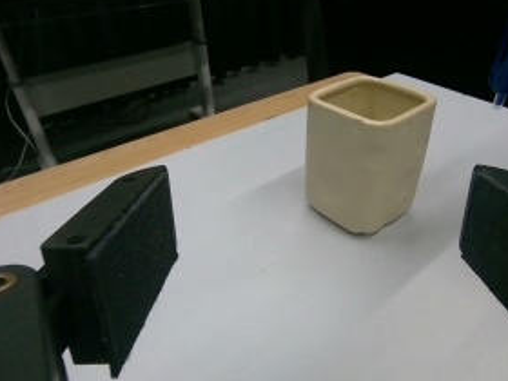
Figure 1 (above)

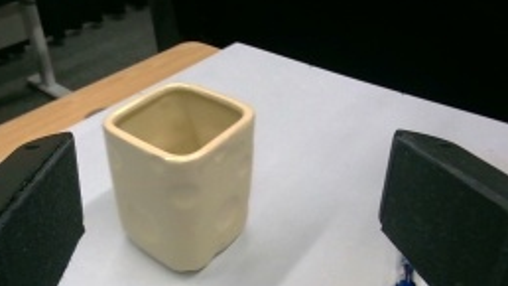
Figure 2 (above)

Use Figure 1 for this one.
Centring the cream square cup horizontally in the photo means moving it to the left.
